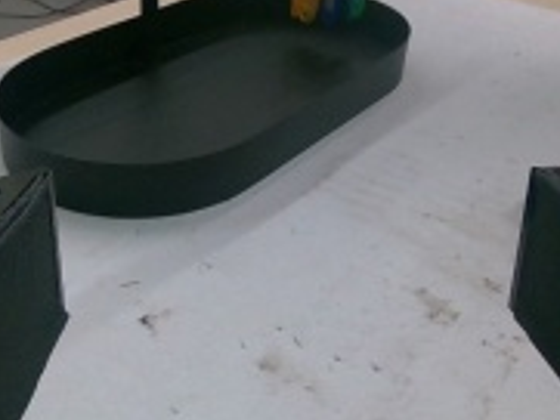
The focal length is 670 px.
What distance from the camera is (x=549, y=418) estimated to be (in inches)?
9.36

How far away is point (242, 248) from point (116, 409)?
9.8cm

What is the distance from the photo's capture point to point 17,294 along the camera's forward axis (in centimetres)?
8.6

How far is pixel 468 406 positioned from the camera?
0.782 feet

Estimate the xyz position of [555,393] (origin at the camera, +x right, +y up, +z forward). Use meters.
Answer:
(0.097, -0.065, 0.246)

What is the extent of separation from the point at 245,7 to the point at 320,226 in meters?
0.254

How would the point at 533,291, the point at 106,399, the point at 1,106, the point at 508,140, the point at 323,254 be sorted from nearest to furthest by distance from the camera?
the point at 533,291, the point at 106,399, the point at 323,254, the point at 1,106, the point at 508,140

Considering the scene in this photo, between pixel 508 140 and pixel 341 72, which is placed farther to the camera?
pixel 341 72

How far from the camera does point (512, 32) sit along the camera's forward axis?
54.2cm

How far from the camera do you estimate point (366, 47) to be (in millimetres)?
487

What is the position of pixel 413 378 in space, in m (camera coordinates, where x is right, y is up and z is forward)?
(0.047, -0.061, 0.246)

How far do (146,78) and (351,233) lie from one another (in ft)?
0.629

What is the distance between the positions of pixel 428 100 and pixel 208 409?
0.273 m

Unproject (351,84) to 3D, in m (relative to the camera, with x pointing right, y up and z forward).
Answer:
(0.040, 0.071, 0.386)

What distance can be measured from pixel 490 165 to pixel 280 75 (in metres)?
0.151

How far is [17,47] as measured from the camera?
48.2 centimetres

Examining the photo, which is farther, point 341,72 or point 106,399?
point 341,72

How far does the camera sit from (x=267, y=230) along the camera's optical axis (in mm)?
310

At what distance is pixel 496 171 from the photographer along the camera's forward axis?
1.202 ft

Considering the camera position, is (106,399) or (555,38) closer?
(106,399)

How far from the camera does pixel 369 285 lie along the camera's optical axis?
286 millimetres

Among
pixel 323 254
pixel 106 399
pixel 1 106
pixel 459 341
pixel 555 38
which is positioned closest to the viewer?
pixel 106 399

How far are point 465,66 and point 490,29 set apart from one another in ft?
0.280
